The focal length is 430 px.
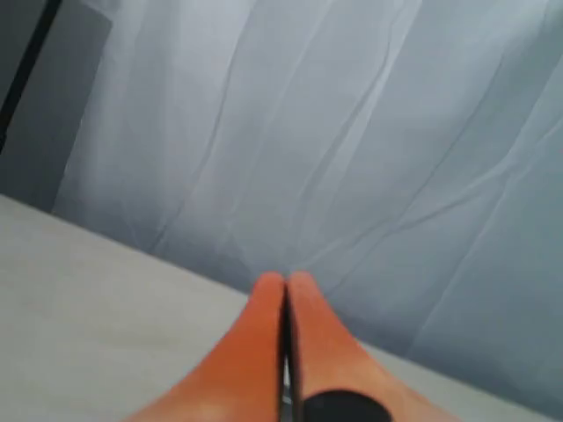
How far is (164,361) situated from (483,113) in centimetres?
58.2

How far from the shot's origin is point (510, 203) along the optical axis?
727 mm

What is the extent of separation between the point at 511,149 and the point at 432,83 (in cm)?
16.9

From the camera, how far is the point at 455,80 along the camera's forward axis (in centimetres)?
67.6

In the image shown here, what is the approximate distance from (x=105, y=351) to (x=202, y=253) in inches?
12.53

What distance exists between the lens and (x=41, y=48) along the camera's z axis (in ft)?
2.26

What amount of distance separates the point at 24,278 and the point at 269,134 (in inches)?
15.60

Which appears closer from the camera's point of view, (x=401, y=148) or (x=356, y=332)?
(x=401, y=148)

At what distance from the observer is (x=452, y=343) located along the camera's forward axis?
0.81 meters

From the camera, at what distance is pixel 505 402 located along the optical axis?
0.78 m

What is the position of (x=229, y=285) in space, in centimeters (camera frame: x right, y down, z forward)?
(-9.3, 17.0, 78.5)

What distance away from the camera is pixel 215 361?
0.07m

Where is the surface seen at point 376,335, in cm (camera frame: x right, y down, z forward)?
(17.9, 26.7, 80.8)

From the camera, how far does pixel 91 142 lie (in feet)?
2.40

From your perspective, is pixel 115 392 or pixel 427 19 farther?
pixel 427 19

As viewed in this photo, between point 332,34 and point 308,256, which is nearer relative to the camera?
point 332,34

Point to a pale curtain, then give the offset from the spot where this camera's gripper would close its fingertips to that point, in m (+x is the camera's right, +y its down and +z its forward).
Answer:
(352, 132), offset (0.115, -0.128, 0.584)

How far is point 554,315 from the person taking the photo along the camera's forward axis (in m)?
0.78
